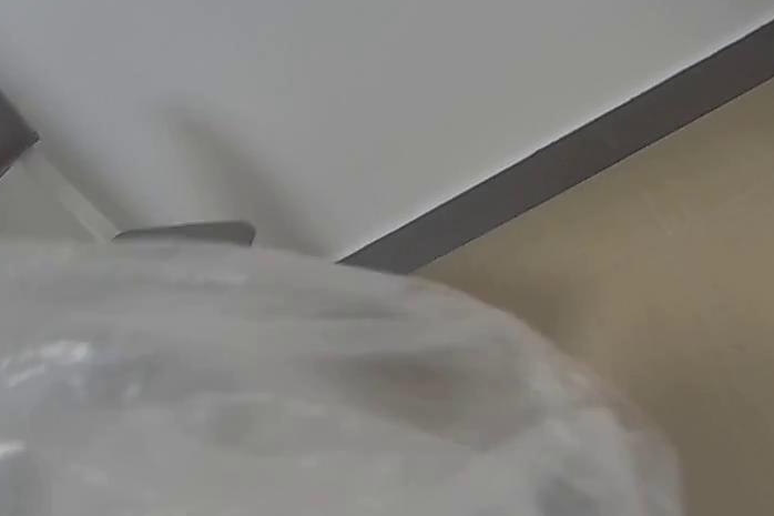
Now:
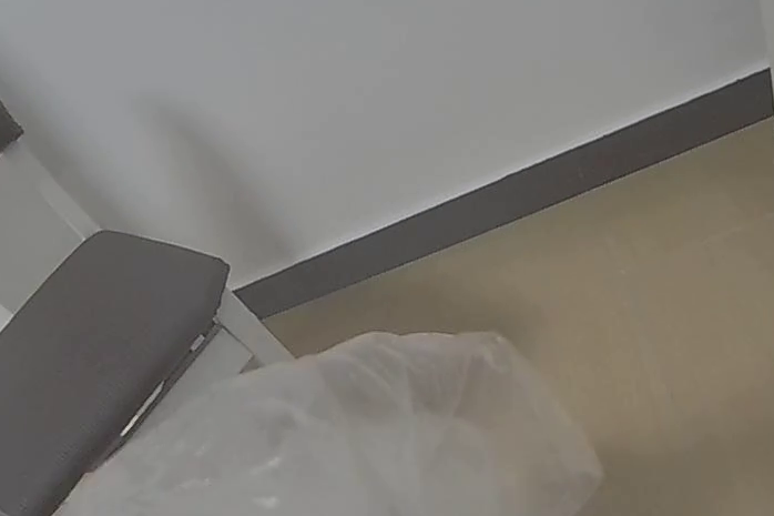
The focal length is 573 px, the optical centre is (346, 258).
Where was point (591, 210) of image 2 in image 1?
[628, 177]
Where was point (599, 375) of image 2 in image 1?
[659, 338]
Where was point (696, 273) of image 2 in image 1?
[747, 223]
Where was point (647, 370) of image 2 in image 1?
[709, 325]
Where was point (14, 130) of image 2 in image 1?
[30, 136]
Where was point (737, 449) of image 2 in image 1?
out of view
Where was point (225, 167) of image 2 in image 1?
[248, 168]
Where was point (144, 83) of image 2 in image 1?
[160, 89]
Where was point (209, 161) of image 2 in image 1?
[231, 164]
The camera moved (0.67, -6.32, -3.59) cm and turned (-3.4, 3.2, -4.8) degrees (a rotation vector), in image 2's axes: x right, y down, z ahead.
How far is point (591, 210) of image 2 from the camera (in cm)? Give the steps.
Same point in image 1: (628, 177)
Lens distortion: too large to triangulate
Depth: about 89.4 cm
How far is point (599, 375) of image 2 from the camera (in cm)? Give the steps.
Same point in image 1: (659, 338)
Lens distortion: too large to triangulate
Depth: about 69.3 cm
